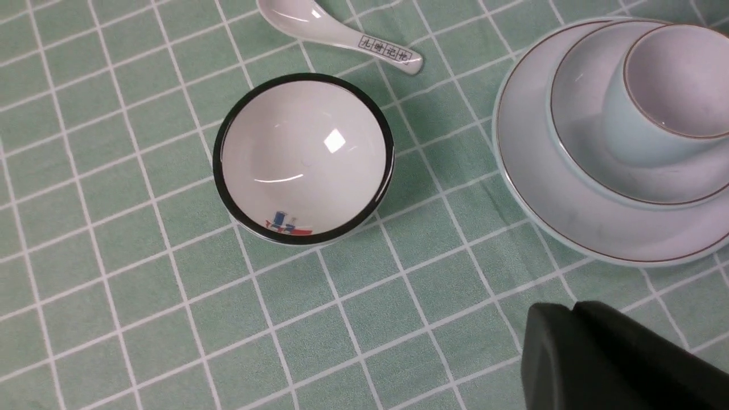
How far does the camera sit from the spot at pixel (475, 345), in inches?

13.2

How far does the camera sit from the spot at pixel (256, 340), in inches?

13.5

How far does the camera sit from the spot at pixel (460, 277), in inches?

13.7

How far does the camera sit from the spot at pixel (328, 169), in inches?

13.8

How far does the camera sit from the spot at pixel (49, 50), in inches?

16.1

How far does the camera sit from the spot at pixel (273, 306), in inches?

13.7

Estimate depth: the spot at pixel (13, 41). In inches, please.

16.2

